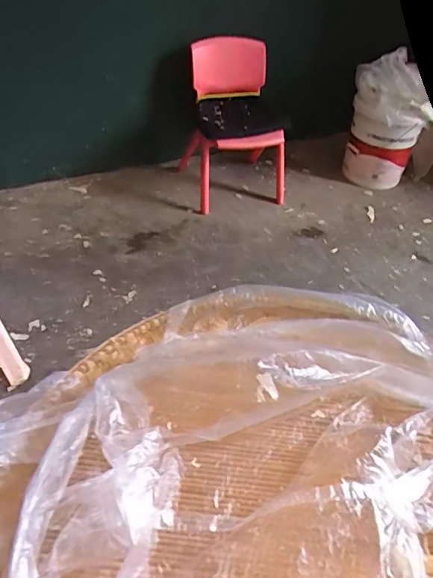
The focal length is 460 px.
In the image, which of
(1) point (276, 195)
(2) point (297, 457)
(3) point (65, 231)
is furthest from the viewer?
(1) point (276, 195)

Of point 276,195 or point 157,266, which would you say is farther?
point 276,195

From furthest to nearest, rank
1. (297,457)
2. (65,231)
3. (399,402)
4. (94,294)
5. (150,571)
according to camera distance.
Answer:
(65,231)
(94,294)
(399,402)
(297,457)
(150,571)

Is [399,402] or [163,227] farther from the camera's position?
[163,227]

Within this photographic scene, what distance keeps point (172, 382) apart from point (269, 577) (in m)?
0.269

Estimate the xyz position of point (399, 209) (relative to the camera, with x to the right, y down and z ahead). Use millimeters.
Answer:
(700, -305, 1779)

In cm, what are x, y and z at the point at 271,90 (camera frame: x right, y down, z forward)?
(19.3, -69.8, 163.4)

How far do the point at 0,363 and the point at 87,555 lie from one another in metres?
0.694

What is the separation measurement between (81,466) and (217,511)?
185mm

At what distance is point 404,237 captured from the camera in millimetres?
1689

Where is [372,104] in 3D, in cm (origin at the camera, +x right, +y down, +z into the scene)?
(55.4, -65.4, 164.2)

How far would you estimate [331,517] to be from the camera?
53.9 cm

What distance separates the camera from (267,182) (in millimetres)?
1792

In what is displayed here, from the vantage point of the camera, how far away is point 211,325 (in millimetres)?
806

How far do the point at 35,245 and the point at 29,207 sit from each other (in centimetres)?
25.0

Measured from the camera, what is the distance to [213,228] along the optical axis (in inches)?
63.26

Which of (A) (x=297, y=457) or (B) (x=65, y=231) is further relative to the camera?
(B) (x=65, y=231)

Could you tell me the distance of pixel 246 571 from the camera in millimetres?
506

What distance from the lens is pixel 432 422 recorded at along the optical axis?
69.2cm

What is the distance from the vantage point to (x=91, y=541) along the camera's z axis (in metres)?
0.516

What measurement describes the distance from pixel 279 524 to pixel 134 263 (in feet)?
3.462

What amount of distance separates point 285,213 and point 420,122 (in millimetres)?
572

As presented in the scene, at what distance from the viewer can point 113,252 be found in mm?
1493
